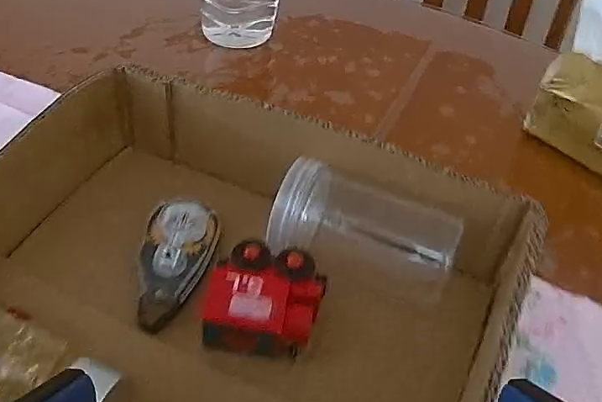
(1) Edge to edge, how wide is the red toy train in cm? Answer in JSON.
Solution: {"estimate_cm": 5.1}
